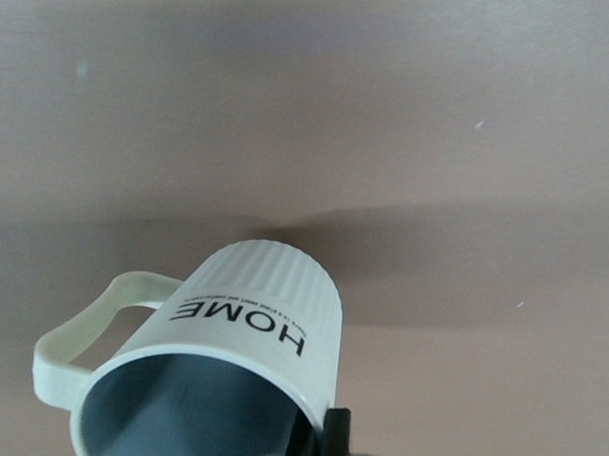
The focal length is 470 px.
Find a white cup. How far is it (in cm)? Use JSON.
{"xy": [203, 392], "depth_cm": 21.3}
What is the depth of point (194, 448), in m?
0.191
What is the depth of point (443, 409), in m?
0.319
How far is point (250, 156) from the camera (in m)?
0.239
